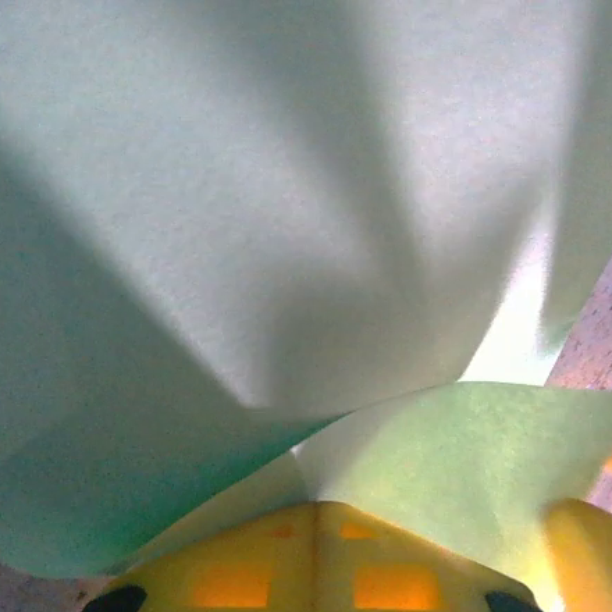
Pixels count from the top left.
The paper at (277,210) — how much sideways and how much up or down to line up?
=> left 0.4 cm, up 5.8 cm
